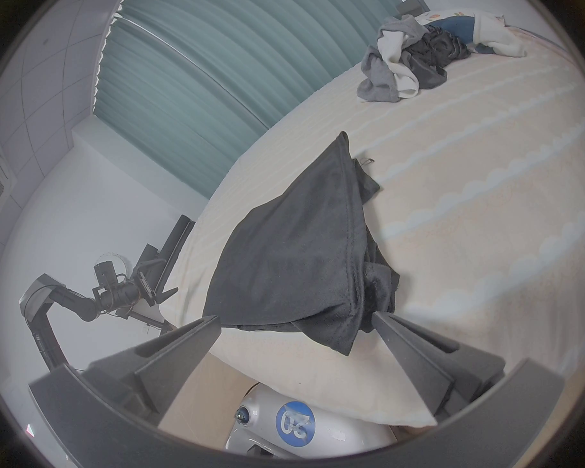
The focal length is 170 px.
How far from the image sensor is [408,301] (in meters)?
0.099

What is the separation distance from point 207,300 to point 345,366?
0.293m

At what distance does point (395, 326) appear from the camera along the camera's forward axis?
0.069 metres

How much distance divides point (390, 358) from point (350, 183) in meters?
0.160

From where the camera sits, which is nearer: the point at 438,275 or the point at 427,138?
the point at 438,275

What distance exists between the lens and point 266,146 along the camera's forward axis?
31.12 inches

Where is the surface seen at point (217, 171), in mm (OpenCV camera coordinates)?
(-1029, -859, 2080)

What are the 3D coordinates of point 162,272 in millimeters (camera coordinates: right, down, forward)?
(-1662, 488, 1771)

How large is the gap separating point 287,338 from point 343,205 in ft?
0.476

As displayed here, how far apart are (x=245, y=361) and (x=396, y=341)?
0.187m

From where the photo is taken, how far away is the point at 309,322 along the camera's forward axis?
4.85 inches

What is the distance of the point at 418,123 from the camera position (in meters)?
0.171

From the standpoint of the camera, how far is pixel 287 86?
3.868 feet

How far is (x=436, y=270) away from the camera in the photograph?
95mm

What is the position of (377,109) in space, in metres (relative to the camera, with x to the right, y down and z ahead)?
(0.169, -0.249, 0.263)

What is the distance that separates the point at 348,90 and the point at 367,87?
236mm

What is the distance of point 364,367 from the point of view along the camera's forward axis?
94mm

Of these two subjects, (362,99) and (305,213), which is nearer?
(305,213)

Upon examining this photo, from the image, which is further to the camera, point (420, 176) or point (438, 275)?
point (420, 176)

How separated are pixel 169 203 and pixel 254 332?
8.609 ft

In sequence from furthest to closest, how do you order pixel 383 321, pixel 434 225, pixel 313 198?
pixel 313 198 > pixel 434 225 > pixel 383 321

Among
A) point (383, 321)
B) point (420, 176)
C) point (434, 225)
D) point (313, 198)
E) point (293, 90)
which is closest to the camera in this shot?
point (383, 321)

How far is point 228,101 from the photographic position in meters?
1.323
